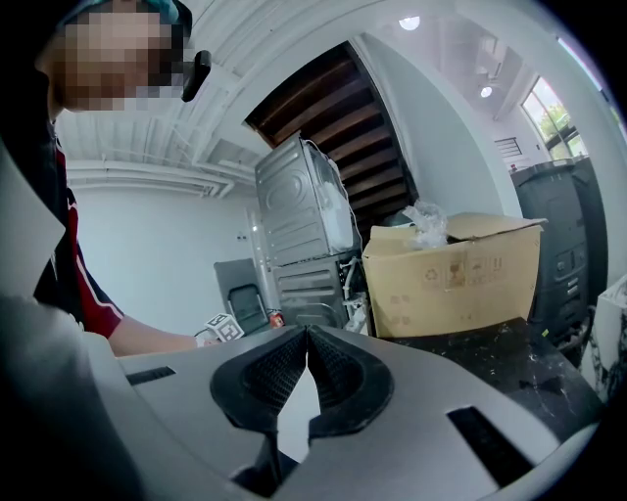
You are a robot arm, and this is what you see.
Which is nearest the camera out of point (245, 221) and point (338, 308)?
point (338, 308)
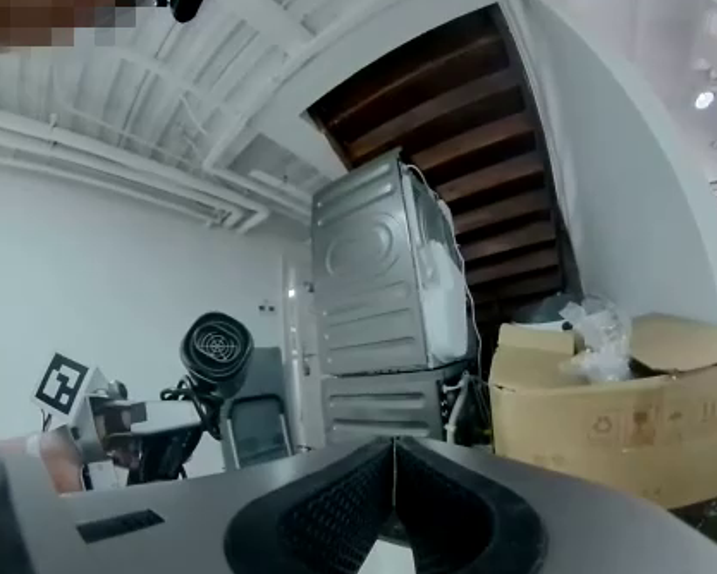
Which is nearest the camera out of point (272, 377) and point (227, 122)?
point (227, 122)
